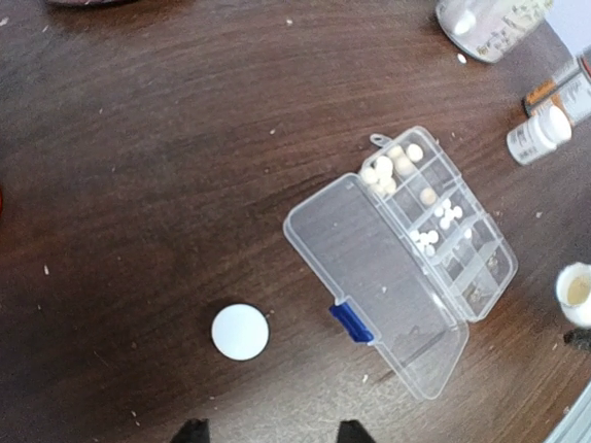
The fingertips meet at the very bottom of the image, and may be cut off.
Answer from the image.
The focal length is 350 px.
For the fingers to line up with the lid @ (338, 231), the hand should shift 0.04m to the right.
The axial distance from the jaws to the pill box @ (409, 298) is 0.12m.
Relative to the camera, the small white bottle @ (540, 136) sits at a depth of 0.22m.
The approach-axis offset between the TCP and the round white cap @ (239, 329) is 0.08m.
The forward offset of the lid @ (338, 231) from the gripper's fingertips along the gripper's axis is 0.13m.
